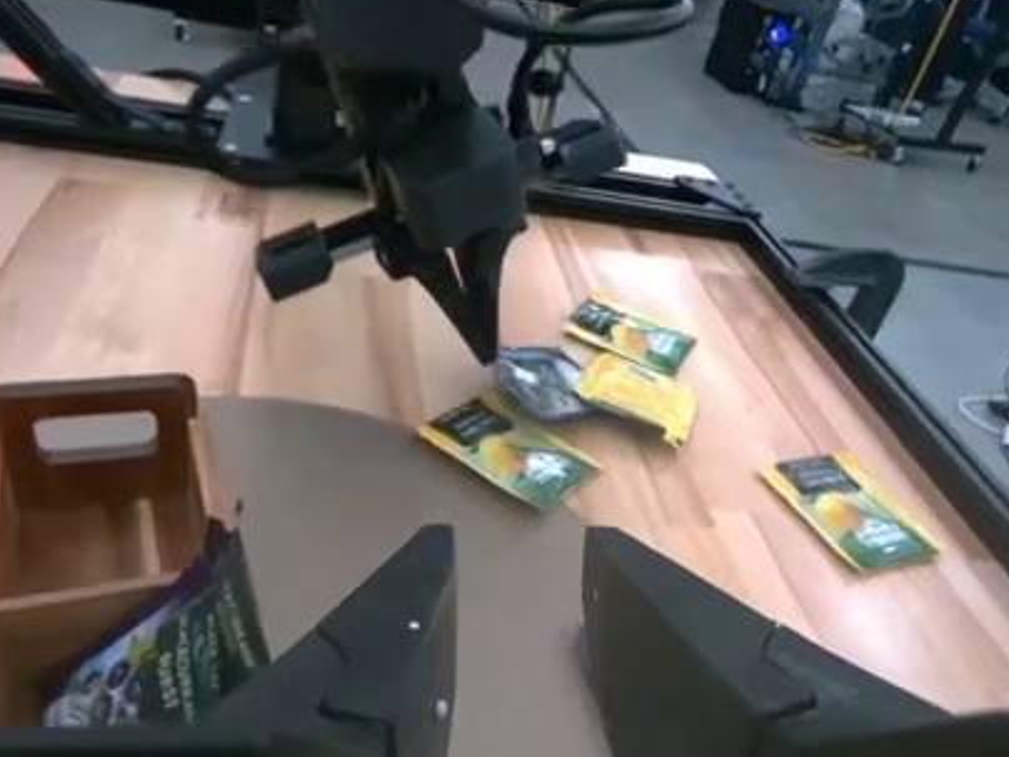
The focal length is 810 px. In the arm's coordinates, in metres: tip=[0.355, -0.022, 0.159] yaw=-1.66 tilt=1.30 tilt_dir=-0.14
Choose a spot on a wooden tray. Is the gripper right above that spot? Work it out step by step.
Wooden tray: pixel (91, 513)
Where the gripper would land: below the image
Offset right in the image ≈ -0.121 m
Offset up in the image ≈ 0.151 m
Image right, in the arm's axes = (cos(yaw), sin(yaw)) = (cos(-1.66), sin(-1.66)) = (-0.089, -0.996)
Image up, in the arm's axes = (-sin(yaw), cos(yaw)) = (0.996, -0.089)
Move = offset right · image right + offset up · image up = -0.121 · (-0.089, -0.996) + 0.151 · (0.996, -0.089) = (0.161, 0.107) m
Goal = tip + move = (0.355, -0.022) + (0.161, 0.107) = (0.516, 0.085) m
Length of the move = √(0.161² + 0.107²) = 0.193 m
Lined up (within 0.02 m)? 0.193 ≥ 0.02, so no
